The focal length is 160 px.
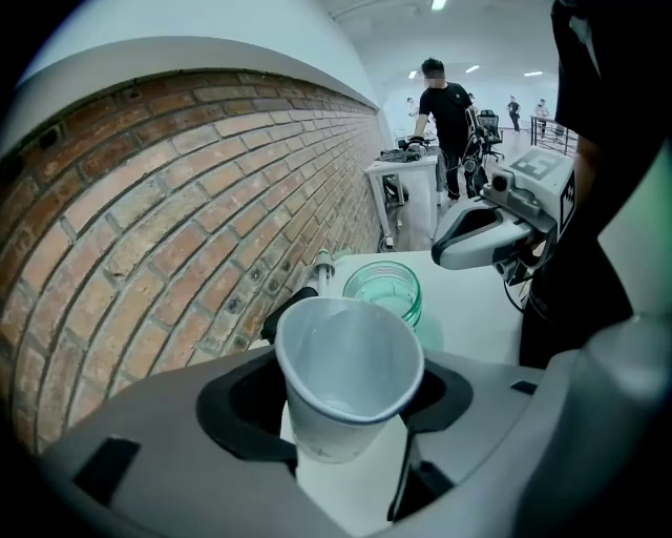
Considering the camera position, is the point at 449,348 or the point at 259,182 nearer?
the point at 449,348

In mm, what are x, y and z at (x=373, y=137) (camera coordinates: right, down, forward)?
(560, -1874, 1868)

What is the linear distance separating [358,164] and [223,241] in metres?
1.24

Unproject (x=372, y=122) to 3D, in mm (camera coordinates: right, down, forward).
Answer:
(615, -2354, 2003)

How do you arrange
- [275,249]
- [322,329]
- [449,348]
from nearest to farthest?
[322,329], [449,348], [275,249]

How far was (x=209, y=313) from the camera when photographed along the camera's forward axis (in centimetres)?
27.0

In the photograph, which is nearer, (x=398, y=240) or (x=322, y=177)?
(x=322, y=177)

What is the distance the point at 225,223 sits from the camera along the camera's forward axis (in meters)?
0.31

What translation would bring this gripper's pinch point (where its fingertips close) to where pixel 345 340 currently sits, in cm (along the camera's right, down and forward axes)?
(0.1, 0.2, 0.3)

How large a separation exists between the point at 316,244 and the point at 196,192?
0.43m

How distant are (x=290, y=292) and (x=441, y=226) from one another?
435mm

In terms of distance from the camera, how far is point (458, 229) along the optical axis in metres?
0.14

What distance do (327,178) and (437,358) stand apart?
0.81 m

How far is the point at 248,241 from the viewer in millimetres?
361

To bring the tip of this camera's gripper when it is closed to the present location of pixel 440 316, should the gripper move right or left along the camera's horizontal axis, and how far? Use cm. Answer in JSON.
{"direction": "right", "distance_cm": 21.2}

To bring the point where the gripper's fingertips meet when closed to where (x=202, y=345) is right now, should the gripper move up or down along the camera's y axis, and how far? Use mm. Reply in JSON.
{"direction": "down", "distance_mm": 104}

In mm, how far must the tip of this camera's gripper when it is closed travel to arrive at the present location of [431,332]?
256

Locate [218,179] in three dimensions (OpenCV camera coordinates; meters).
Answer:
(-0.261, -0.200, 0.284)

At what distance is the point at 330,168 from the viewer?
2.430 ft

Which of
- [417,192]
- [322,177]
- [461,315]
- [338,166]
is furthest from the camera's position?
[417,192]

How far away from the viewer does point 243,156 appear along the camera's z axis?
0.33 metres

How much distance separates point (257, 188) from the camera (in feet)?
1.25

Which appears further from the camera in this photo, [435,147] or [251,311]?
[435,147]

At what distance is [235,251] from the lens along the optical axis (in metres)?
0.33

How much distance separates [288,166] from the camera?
18.89 inches

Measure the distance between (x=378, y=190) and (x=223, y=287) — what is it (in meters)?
1.44

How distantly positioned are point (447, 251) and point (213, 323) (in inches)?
16.06
